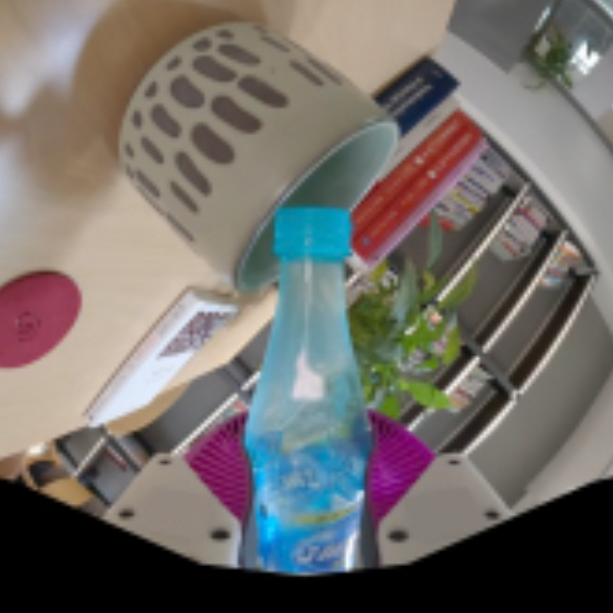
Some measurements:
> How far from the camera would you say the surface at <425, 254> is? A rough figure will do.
About 1.95 m.
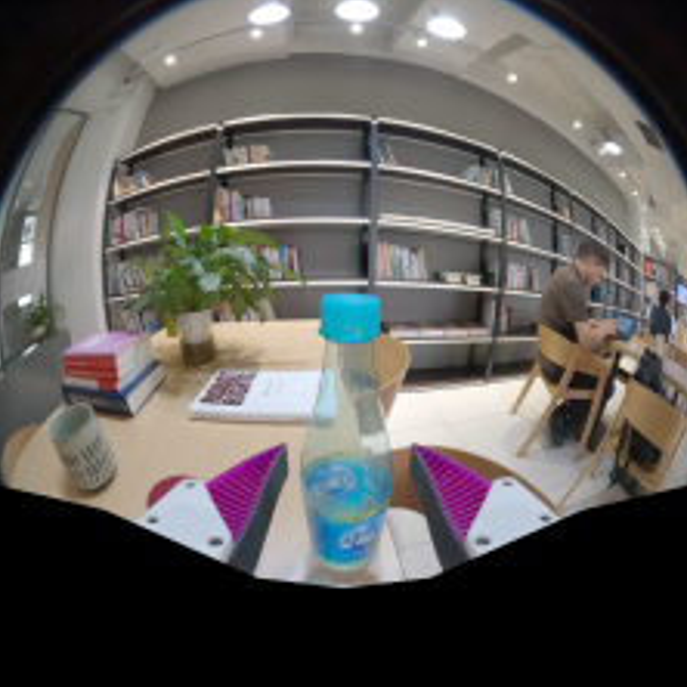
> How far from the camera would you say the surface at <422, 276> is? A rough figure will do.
About 1.92 m.
